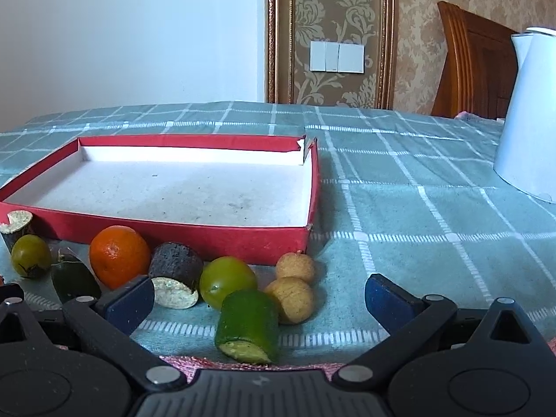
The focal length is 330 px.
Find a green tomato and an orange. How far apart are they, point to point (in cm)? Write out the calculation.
Green tomato: pixel (225, 274), depth ≈ 18.2 cm
Orange: pixel (118, 252), depth ≈ 18.7 cm
Gap across the image ≈ 6.9 cm
Depth gap = 18.7 − 18.2 = 0.5 cm
Straight-line distance = √(gap across the image² + depth gap²) = √(6.9² + 0.5²) = 6.9 cm
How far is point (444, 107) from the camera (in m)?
0.969
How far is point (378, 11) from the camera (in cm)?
81.7
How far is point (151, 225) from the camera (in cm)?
21.6
